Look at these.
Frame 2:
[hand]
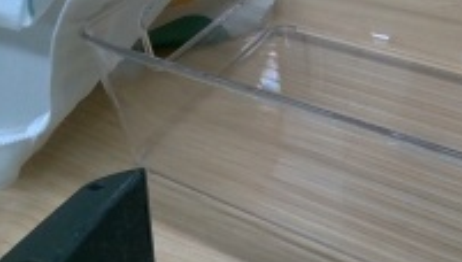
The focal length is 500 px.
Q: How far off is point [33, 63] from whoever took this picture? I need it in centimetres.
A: 29.7 centimeters
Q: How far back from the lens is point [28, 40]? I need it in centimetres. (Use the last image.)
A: 30.2 centimeters
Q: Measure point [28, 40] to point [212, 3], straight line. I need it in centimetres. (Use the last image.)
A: 10.7 centimeters
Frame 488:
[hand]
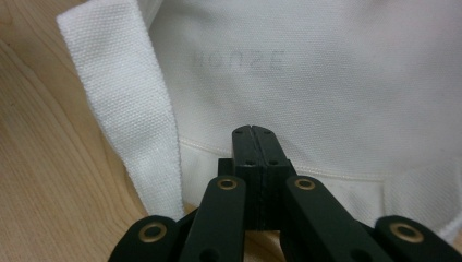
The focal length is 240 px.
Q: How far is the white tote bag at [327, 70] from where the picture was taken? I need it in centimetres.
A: 10.6 centimeters
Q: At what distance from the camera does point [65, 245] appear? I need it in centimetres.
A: 9.7 centimeters
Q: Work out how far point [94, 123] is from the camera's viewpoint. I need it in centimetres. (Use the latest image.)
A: 13.1 centimeters
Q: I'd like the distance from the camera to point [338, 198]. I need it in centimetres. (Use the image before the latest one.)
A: 22.6 centimeters
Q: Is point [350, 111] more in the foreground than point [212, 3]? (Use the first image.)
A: Yes
